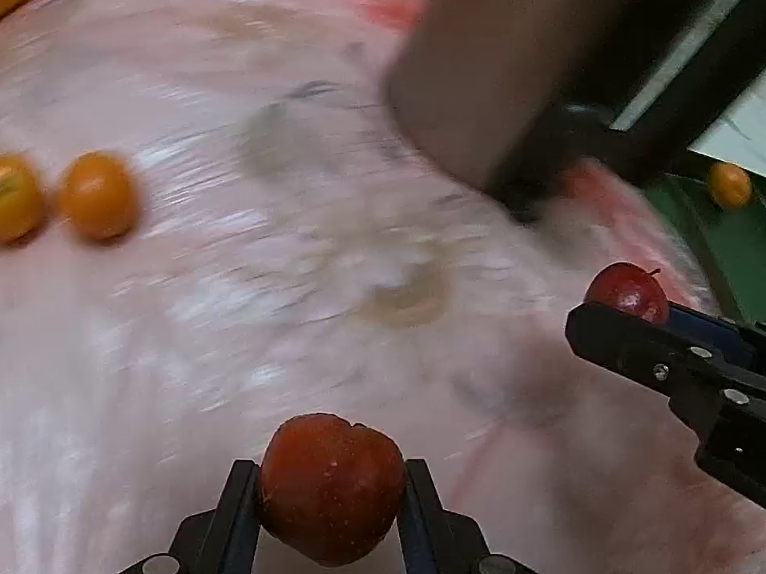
Question: Suppose the orange at pixel (x=3, y=203) and the red apple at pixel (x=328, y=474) switched positions. On which side of the orange at pixel (x=3, y=203) would the red apple then be, left or right?
Answer: left

Question: To wedge a folded napkin into the gap between the red apple and the orange at pixel (x=3, y=203), which side of the red apple should it go against, from the camera's view: right or left?
Answer: left

